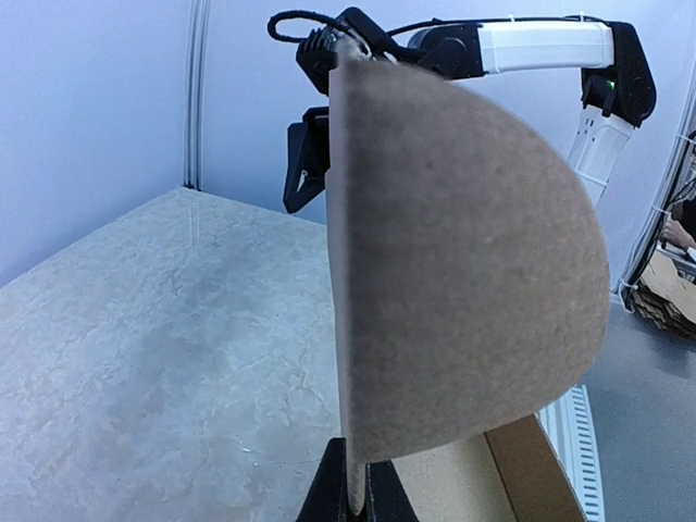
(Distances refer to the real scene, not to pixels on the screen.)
Between the spot at <622, 131> and the spot at <257, 351>, the distance is fifty-three centimetres.
Between the spot at <153, 238> and the spot at <228, 166>, the distance is thirty centimetres.
Between the spot at <208, 37> and the spot at <115, 63>, the distance is twenty-five centimetres.
Measured from the camera, the spot at <208, 37> is seventy-two centimetres away.
The spot at <228, 166> is more remote from the camera than the spot at <257, 351> by forty-two centimetres.
Of the two, the spot at <622, 131> and the spot at <115, 63>, the one nearest the camera is the spot at <622, 131>.
Seen from the camera, of the spot at <504, 331> and the spot at <153, 238> the further one is the spot at <153, 238>.
